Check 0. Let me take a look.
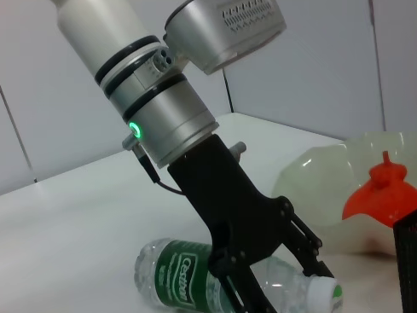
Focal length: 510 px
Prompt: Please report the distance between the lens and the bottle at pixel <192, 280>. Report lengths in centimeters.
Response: About 41.4 centimetres.

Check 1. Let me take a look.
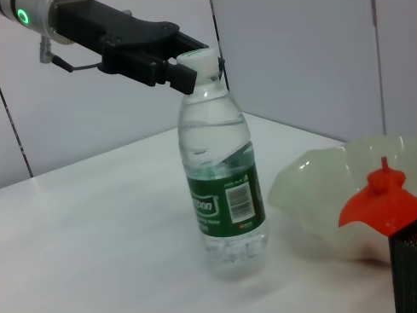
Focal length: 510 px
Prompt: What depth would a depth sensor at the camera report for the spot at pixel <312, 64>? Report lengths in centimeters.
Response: About 75.0 centimetres.

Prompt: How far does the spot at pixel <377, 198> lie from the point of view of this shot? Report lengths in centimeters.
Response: About 46.0 centimetres.

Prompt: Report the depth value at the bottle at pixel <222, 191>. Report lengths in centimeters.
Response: About 43.8 centimetres.

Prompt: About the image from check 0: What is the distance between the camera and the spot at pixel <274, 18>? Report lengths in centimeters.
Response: About 35.3 centimetres.

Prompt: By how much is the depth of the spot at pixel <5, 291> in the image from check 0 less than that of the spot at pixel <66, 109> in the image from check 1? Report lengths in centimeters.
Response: 33.4 centimetres.

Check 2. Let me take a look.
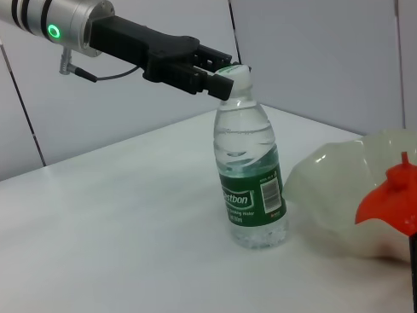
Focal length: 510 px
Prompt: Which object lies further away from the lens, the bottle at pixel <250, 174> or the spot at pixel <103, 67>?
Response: The spot at pixel <103, 67>.

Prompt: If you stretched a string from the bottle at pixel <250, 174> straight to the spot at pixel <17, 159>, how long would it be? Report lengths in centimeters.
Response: About 54.7 centimetres.

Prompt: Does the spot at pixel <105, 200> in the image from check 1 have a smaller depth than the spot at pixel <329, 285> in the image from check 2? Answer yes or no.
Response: No.

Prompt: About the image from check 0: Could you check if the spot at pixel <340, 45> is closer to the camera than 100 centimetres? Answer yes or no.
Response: Yes.

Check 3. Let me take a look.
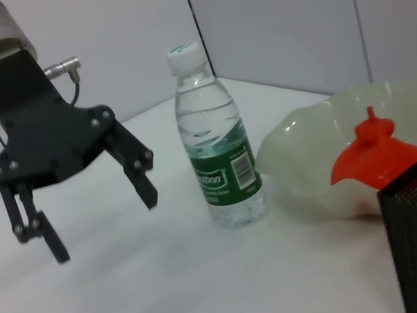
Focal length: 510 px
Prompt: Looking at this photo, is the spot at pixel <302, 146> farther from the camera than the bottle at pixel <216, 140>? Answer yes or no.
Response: Yes.

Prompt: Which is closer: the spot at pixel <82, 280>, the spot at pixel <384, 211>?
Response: The spot at pixel <384, 211>.

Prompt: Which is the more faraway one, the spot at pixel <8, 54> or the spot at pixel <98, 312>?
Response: The spot at pixel <98, 312>.

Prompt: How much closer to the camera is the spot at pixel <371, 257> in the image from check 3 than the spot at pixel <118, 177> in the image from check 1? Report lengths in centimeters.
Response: 39.3 centimetres.

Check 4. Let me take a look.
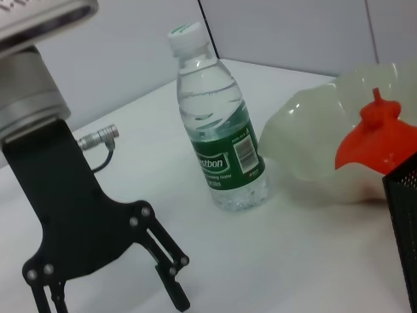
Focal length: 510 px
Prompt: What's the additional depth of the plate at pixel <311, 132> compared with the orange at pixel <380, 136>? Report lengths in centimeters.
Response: About 11.9 centimetres.

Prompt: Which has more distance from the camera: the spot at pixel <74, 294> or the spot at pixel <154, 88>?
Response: The spot at pixel <154, 88>.

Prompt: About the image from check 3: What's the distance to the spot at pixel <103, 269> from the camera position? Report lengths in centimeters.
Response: About 51.4 centimetres.

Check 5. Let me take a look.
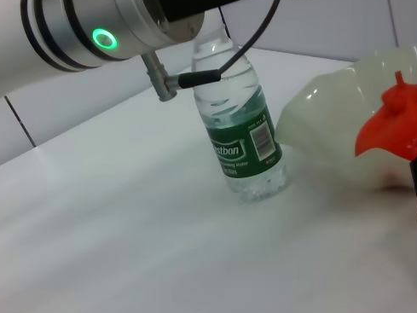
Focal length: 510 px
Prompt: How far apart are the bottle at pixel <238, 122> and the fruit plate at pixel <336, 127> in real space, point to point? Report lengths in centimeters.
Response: About 12.6 centimetres.

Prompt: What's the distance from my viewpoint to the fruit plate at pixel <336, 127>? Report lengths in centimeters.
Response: About 52.0 centimetres.

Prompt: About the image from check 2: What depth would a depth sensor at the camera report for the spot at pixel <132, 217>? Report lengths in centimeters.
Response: About 63.3 centimetres.

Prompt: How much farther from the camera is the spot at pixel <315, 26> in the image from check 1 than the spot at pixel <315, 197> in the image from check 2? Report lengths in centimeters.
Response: 18.7 centimetres.

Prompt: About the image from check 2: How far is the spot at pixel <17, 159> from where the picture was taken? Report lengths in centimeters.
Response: About 88.1 centimetres.

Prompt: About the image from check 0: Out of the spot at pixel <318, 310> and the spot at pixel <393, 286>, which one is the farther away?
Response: The spot at pixel <393, 286>.

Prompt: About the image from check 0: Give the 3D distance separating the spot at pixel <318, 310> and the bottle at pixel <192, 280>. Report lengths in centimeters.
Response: About 10.2 centimetres.

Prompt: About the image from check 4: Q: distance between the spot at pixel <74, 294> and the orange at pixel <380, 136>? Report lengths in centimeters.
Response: About 29.9 centimetres.

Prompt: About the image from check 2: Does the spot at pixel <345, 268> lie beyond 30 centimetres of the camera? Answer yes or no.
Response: Yes.

